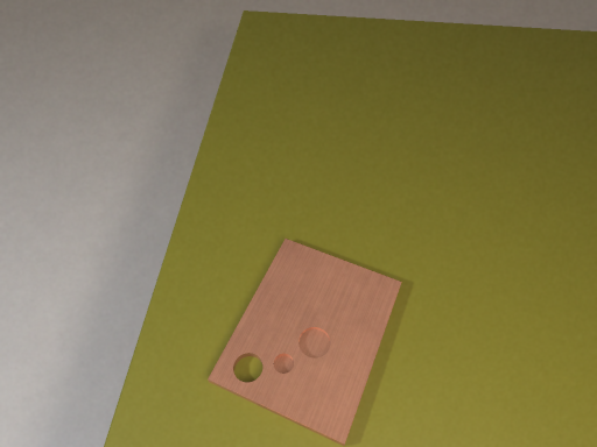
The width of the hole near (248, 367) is 3 cm.
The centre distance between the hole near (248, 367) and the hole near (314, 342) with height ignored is 6 cm.
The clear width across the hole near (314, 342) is 3 cm.
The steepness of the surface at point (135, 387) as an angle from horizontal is 0 deg.
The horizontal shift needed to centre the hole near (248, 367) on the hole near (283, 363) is 3 cm.
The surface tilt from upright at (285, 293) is 90 deg.
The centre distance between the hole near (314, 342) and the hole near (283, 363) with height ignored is 3 cm.
